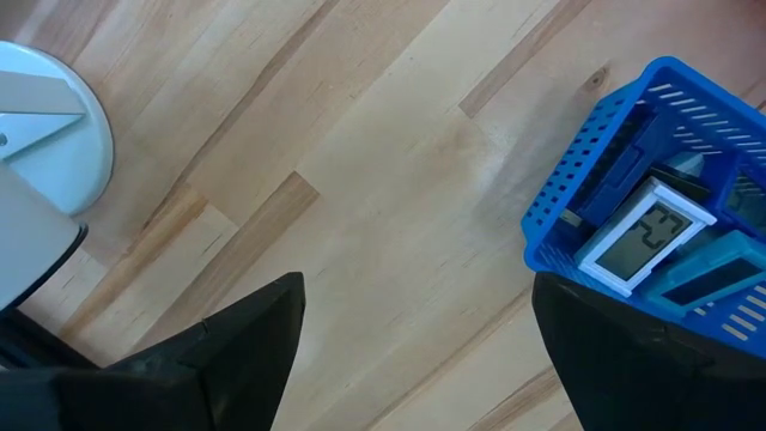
Q: Report fingertip-to-blue basket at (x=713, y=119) range. In metres, please. Just the number.
A: 0.184
Q: Still short of the white digital clock after the jaws advance 0.16m straight ahead?
A: No
Q: Need the left-right offset of the white digital clock wrt the fingertips. In metres, please.
A: right 0.135
